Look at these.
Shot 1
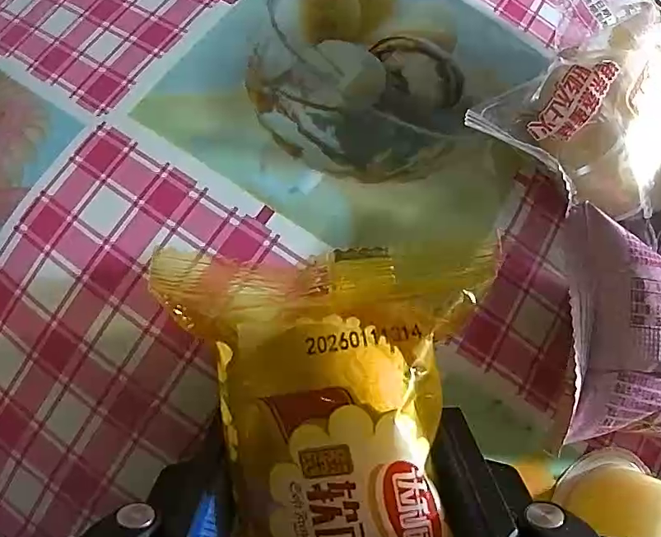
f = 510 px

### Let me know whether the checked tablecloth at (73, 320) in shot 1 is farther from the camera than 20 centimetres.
no

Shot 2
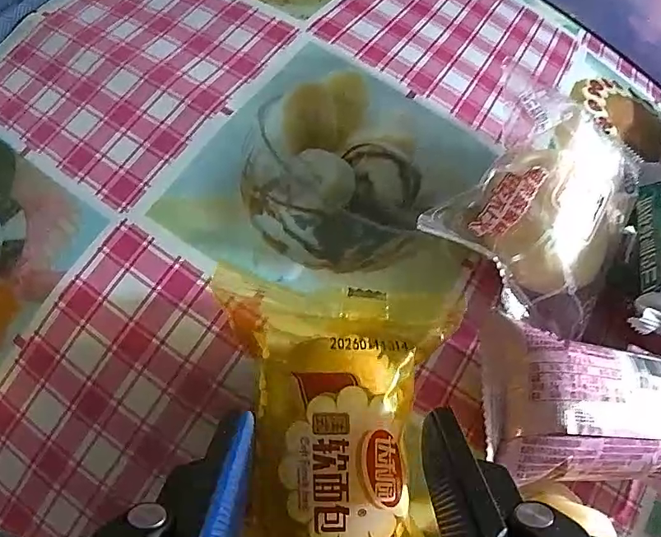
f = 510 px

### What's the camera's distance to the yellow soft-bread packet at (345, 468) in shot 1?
8.6 centimetres

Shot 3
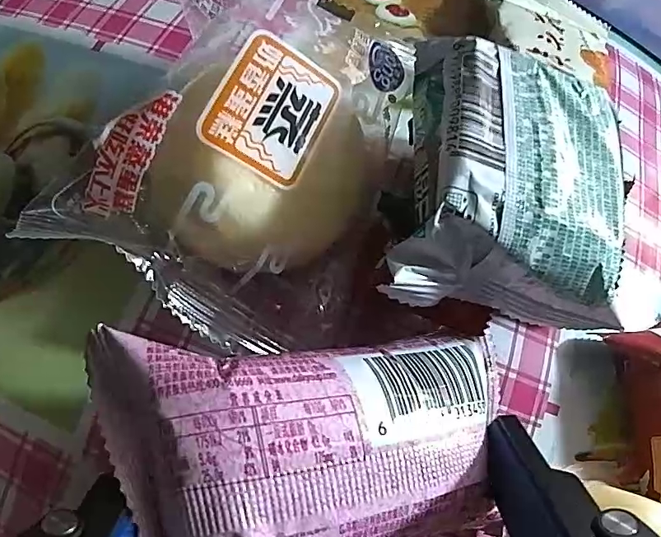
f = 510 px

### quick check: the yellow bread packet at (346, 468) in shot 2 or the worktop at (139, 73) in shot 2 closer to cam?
the yellow bread packet

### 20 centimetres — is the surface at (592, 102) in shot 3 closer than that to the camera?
yes

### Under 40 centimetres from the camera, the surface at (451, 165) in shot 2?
yes

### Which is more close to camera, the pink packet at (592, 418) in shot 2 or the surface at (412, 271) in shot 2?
the pink packet at (592, 418) in shot 2

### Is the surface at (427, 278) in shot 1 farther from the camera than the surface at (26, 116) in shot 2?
no

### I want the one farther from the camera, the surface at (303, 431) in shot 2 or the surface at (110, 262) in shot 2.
the surface at (110, 262) in shot 2

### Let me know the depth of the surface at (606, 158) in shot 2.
17.7 centimetres

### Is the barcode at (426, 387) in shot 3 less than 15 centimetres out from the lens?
yes

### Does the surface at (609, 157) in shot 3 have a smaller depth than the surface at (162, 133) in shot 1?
yes

